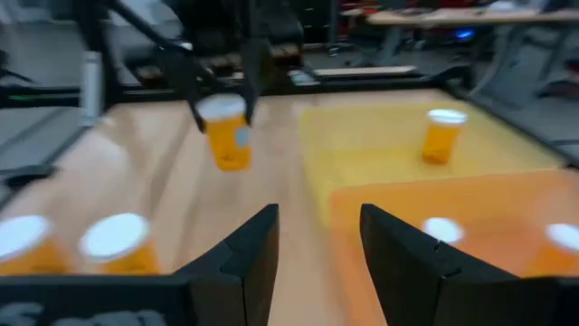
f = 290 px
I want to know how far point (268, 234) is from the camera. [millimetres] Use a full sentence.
The camera sees point (268, 234) at a depth of 81 mm.

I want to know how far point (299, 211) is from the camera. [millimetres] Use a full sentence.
The camera sees point (299, 211) at a depth of 341 mm.

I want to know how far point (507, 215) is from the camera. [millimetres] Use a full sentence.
The camera sees point (507, 215) at a depth of 309 mm.

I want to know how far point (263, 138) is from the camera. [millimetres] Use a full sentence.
The camera sees point (263, 138) at a depth of 489 mm.

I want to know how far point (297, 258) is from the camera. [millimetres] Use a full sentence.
The camera sees point (297, 258) at a depth of 286 mm.

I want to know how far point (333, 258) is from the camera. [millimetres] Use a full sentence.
The camera sees point (333, 258) at a depth of 284 mm.

